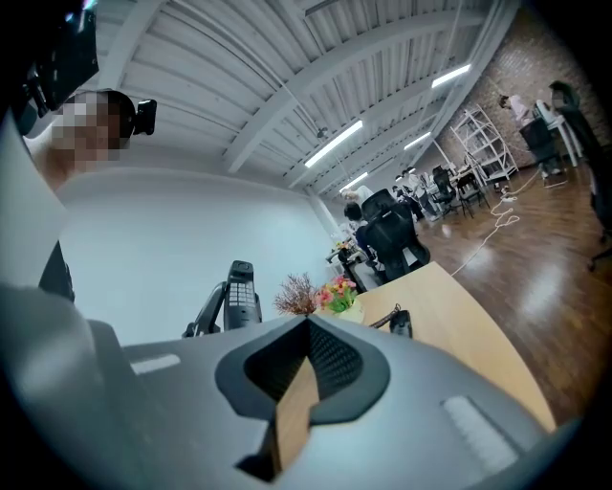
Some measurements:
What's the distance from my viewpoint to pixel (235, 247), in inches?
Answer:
~64 inches
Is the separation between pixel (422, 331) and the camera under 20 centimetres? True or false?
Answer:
False
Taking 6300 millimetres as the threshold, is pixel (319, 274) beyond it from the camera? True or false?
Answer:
False
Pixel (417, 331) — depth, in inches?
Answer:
~12 inches
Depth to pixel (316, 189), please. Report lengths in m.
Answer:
~4.69 metres
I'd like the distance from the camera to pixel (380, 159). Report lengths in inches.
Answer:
~175 inches
